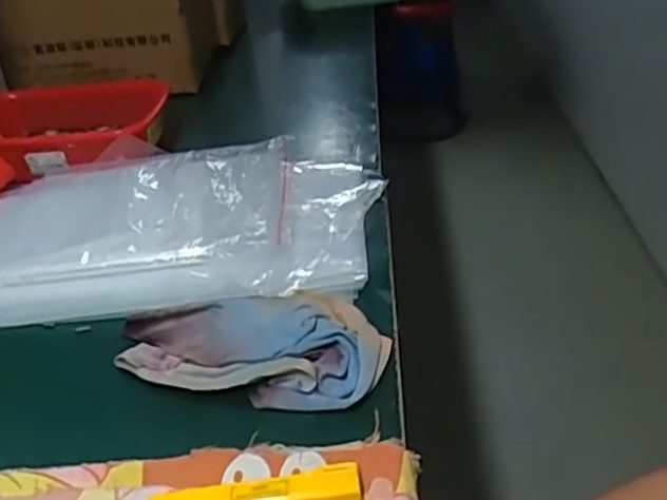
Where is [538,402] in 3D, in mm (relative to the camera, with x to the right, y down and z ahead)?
(508, 377, 1757)

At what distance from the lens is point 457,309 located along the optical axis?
166.7cm

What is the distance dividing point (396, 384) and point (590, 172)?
1126 mm

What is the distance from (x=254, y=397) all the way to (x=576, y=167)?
116.6 cm

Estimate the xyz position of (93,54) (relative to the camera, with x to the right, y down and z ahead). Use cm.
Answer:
(-29.7, -24.2, 87.8)

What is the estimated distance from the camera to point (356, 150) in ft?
2.399

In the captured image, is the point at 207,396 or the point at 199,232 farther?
the point at 199,232

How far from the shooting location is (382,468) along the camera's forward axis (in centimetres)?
39.7

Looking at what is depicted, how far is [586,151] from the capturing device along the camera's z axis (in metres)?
1.415

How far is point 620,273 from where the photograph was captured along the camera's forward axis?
1.587 m

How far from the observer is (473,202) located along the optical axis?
5.190 ft

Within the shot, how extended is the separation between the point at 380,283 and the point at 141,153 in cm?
29.2

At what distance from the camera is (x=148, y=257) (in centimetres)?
55.6

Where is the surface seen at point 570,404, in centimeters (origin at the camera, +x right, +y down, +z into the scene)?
(58.4, 38.1, 175.0)

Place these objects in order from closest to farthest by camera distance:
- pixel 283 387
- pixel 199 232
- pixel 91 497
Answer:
pixel 91 497 → pixel 283 387 → pixel 199 232

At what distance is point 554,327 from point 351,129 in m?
1.072

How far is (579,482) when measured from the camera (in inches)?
70.41

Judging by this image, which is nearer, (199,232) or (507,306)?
(199,232)

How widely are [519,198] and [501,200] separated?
0.038m

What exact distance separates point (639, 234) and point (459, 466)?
71.9 centimetres

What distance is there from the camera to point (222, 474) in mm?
401

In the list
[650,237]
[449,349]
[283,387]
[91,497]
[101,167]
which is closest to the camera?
[91,497]
